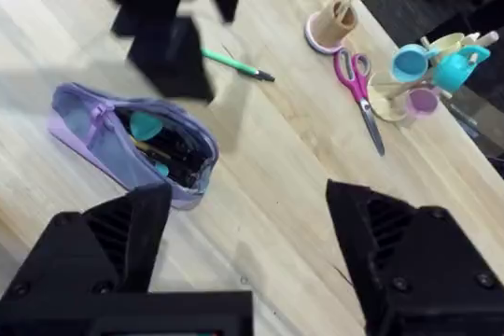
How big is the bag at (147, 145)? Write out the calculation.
Actual size ≈ 20.7 cm
Edges: (53, 110), (211, 169)
Size in pixels = √((211 - 53)² + (169 - 110)²) = 169 px
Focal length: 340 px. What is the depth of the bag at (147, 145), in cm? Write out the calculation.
Distance = focal length · actual size / size in pixels = 340 · 20.7 / 169 = 41.6 cm
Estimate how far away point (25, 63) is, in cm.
45.3
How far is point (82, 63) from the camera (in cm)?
47.8
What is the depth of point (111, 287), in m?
0.105
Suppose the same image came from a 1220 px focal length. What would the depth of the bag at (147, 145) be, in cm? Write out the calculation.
Distance = focal length · actual size / size in pixels = 1220 · 20.7 / 169 = 149.4 cm
